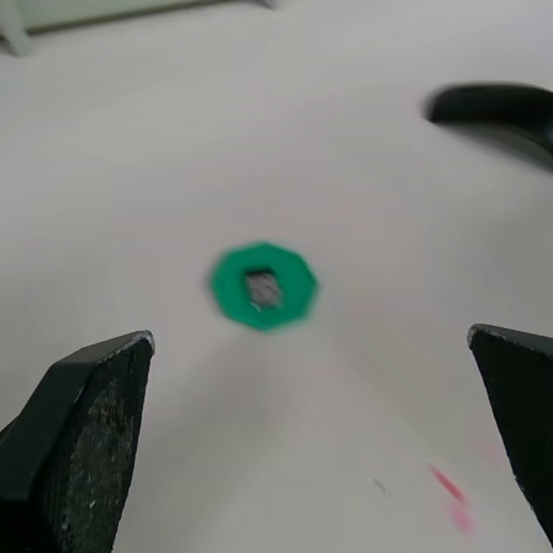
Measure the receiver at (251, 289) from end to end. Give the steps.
Actual size ≈ 4.8 cm
Edges: (217, 302), (310, 268)
Size in the image = √((310 − 217)² + (302 − 268)²) = 99 px
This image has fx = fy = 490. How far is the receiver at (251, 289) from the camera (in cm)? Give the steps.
Depth = focal length × actual size ÷ size in the image = 490 × 4.8 ÷ 99 = 23.8 cm
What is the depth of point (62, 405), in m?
0.065
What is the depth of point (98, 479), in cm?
7.1
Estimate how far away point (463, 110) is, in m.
0.324
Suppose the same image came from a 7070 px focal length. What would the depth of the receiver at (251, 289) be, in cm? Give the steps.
Depth = focal length × actual size ÷ size in the image = 7070 × 4.8 ÷ 99 = 342.8 cm
